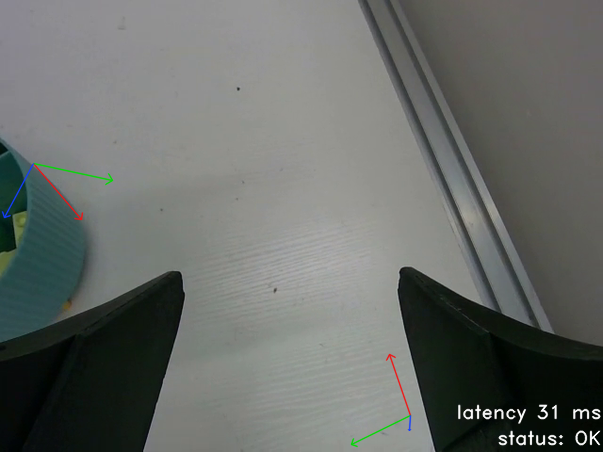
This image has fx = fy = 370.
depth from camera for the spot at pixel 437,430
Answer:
The depth is 107 mm.
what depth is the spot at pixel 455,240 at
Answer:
Looks like 334 mm.
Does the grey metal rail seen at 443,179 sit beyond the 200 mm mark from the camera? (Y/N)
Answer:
Y
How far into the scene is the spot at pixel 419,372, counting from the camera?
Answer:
The camera is 122 mm from the spot at pixel 419,372.
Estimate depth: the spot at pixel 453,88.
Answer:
It's roughly 415 mm from the lens.
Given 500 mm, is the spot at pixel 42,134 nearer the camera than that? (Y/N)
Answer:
Y
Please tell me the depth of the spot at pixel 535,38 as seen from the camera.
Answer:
Around 312 mm.
